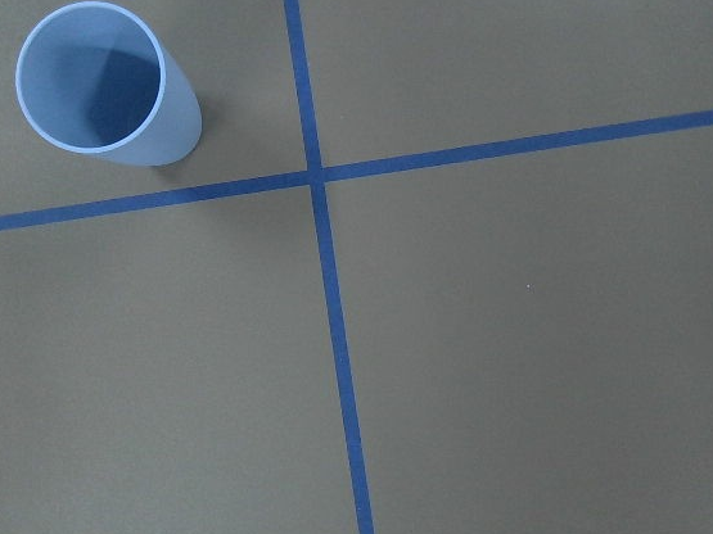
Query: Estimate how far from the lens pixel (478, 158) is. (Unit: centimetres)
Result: 40.2
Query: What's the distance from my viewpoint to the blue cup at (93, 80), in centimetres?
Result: 36.8
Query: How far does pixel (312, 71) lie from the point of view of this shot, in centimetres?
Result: 40.6
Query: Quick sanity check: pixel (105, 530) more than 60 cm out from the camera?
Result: No.
